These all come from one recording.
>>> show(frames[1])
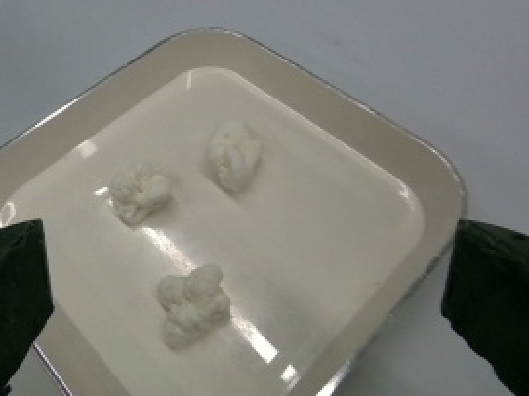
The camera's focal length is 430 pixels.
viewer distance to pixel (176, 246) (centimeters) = 16.0
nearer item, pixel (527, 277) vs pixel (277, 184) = pixel (527, 277)
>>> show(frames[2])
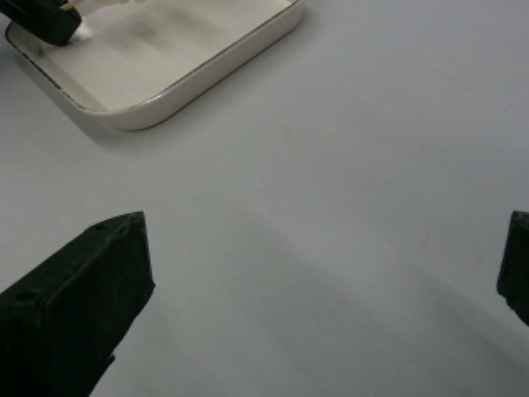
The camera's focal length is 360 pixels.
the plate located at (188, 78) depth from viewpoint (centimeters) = 17.3
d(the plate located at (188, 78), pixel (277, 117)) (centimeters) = 4.6
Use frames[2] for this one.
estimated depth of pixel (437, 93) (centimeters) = 16.4
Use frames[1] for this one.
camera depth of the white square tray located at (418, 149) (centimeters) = 17.1
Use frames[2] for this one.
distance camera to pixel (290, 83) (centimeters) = 18.6
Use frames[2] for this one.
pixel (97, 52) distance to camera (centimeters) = 22.9
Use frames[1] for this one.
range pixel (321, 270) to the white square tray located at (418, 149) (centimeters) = 6.0
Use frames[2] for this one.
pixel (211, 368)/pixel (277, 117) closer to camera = pixel (211, 368)
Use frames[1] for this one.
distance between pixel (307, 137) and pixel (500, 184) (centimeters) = 7.9
